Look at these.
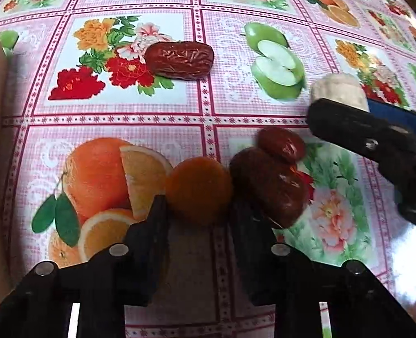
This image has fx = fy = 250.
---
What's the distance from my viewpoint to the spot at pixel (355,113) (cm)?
9.2 cm
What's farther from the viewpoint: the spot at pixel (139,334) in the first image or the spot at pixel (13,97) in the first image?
The spot at pixel (13,97) in the first image
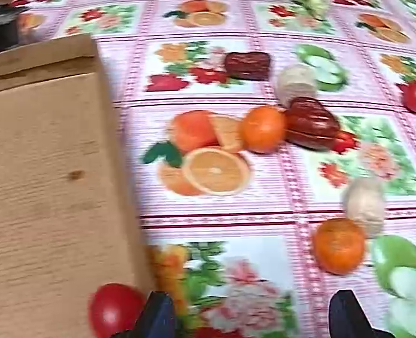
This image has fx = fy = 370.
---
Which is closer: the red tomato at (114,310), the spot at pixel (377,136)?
The red tomato at (114,310)
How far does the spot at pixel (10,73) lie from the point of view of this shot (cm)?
30.9 cm
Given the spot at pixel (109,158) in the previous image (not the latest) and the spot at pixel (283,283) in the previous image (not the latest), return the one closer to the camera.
The spot at pixel (283,283) in the previous image (not the latest)
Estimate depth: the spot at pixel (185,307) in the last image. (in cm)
18.7 cm
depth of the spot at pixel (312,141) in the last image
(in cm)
26.2 cm
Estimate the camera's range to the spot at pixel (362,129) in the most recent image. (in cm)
29.2 cm
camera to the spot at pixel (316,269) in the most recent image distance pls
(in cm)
20.4 cm
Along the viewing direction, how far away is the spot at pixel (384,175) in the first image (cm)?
8.0 cm
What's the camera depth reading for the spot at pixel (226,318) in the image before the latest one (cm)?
11.5 cm
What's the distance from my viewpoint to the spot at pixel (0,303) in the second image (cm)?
17.6 cm
